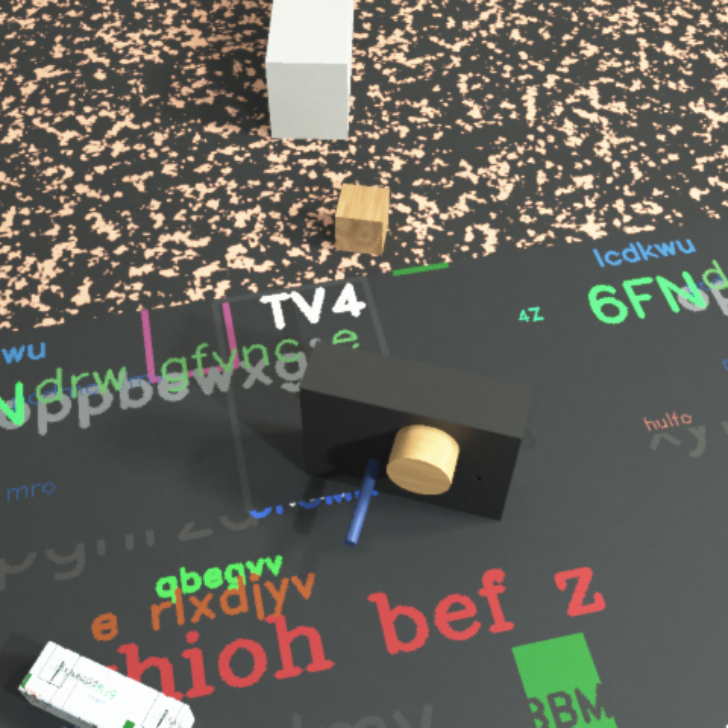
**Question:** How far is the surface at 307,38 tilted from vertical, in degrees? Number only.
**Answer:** 90

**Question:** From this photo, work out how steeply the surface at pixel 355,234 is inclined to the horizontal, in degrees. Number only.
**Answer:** 90

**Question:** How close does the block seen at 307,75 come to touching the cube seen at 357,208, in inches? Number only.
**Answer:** 2.9

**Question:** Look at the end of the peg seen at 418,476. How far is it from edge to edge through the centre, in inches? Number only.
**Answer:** 1.2

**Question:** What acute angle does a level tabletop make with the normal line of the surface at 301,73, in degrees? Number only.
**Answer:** 0

